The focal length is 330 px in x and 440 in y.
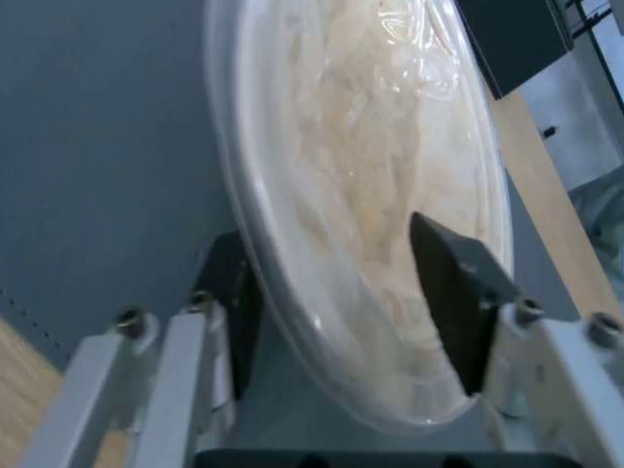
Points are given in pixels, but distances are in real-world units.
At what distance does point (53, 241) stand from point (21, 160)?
22 mm

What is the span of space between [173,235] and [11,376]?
0.185 feet

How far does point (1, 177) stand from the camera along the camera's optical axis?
0.101 metres

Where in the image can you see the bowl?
(370, 128)

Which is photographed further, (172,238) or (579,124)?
(579,124)

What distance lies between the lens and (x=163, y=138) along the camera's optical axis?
0.136 metres

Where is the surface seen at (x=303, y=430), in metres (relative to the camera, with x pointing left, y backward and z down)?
(0.003, -0.143, 0.065)

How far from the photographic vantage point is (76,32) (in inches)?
4.92

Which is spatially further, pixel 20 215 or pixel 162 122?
pixel 162 122

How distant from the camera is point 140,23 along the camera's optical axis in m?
0.142

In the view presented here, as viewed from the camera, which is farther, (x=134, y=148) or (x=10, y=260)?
(x=134, y=148)

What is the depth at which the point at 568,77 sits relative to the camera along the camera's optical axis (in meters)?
2.307

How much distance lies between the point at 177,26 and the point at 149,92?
3.3 cm

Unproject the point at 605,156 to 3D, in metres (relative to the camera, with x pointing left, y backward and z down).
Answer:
(-1.990, -2.183, -0.395)

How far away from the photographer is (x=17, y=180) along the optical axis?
10.4cm

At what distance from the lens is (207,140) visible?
14.8 centimetres

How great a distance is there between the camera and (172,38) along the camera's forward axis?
150 millimetres

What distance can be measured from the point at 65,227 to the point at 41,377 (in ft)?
0.116
